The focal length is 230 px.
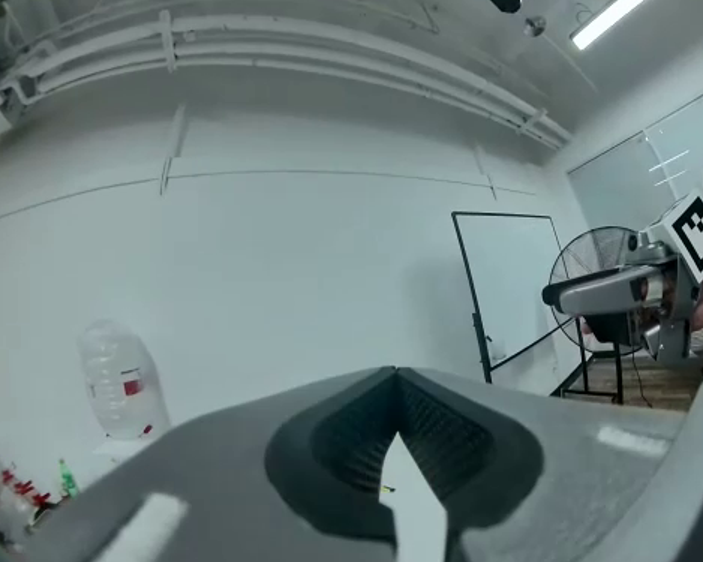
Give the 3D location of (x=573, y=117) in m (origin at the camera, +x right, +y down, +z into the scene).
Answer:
(2.472, -1.833, 1.404)

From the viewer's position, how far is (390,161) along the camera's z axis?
1.400 meters

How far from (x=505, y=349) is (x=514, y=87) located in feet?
9.189

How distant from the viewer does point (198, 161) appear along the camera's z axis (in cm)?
107.7

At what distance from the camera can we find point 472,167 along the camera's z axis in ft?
5.307

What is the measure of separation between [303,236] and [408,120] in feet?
4.373

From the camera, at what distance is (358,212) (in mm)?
1268

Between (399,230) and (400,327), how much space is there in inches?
22.67

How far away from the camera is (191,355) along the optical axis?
949 millimetres

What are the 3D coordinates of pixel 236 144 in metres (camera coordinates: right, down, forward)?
(-0.710, -0.775, 1.152)

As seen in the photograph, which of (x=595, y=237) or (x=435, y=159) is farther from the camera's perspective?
(x=435, y=159)

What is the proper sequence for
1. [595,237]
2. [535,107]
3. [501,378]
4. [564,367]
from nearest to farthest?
1. [595,237]
2. [501,378]
3. [564,367]
4. [535,107]

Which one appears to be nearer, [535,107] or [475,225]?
[475,225]

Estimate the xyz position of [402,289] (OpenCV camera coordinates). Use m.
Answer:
(0.285, 0.054, 1.256)

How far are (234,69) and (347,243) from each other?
163.2cm

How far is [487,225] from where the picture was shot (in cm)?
113.0

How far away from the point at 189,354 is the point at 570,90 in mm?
4104

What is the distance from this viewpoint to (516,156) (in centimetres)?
188.2

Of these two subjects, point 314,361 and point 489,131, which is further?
point 489,131

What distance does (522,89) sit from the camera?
156.2cm

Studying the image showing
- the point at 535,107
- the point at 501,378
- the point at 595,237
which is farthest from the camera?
the point at 535,107

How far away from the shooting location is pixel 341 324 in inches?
45.05

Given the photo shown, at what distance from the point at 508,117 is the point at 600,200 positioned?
140.0 centimetres
